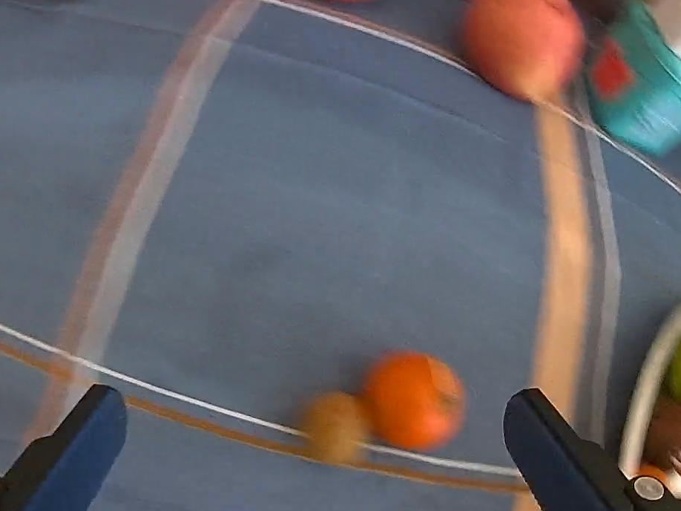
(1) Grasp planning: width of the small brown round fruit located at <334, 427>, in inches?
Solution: 0.9 inches
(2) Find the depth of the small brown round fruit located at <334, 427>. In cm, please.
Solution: 14.4 centimetres
